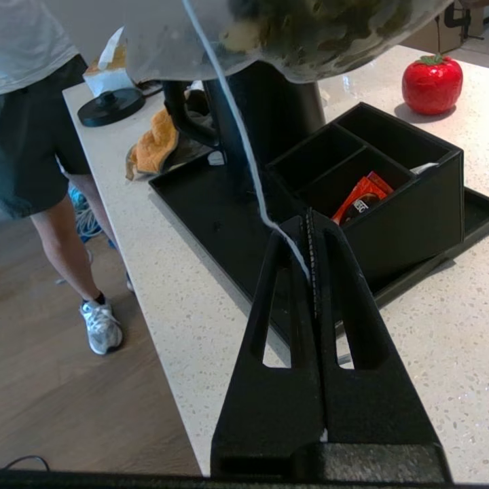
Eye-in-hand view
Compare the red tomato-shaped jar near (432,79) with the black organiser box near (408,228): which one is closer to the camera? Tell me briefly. That would be the black organiser box.
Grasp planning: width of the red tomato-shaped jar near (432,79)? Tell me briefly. Maybe 3 inches.
